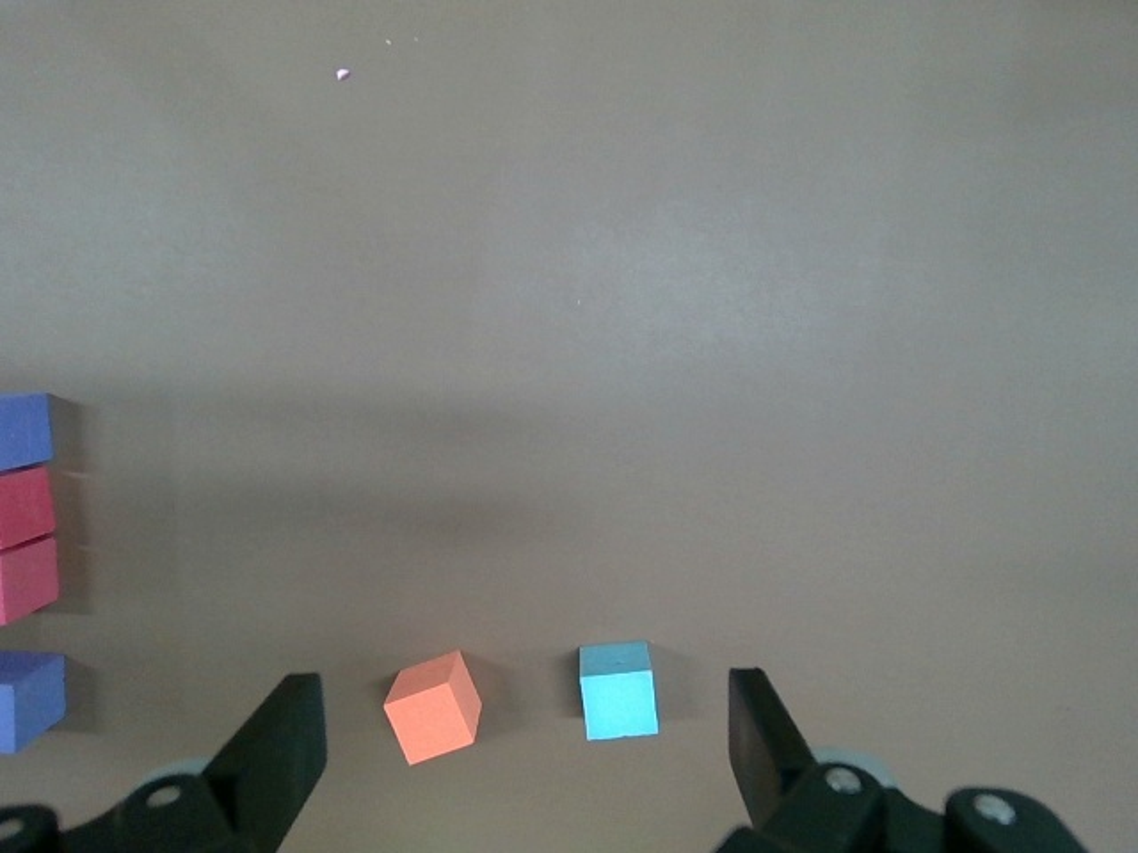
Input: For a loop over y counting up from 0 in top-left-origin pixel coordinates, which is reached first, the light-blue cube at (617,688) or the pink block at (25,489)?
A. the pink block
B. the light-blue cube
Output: A.
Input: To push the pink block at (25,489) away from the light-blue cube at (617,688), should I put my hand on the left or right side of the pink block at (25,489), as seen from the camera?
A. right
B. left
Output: A.
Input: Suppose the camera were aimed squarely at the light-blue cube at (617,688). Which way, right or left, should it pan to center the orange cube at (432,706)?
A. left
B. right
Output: A.
